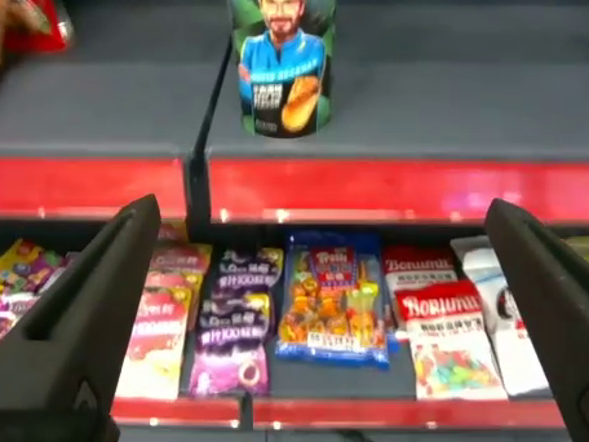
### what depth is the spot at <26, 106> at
338 millimetres

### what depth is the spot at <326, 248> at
700 millimetres

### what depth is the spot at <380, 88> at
345 millimetres

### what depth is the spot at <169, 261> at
702 millimetres

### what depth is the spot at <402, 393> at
572 millimetres

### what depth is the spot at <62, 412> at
64 millimetres

